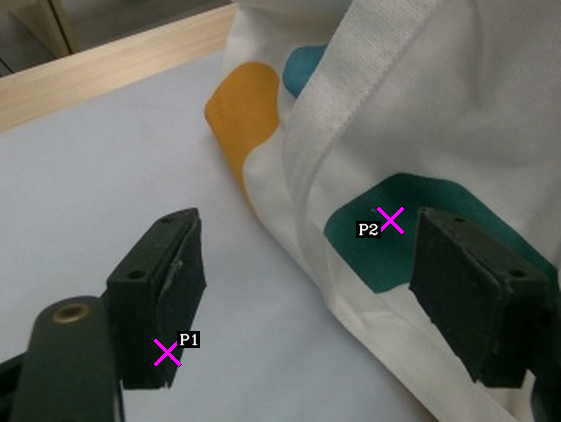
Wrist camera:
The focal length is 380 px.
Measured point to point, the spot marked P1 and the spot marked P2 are 14.2 centimetres apart.
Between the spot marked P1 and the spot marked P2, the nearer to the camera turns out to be the spot marked P1.
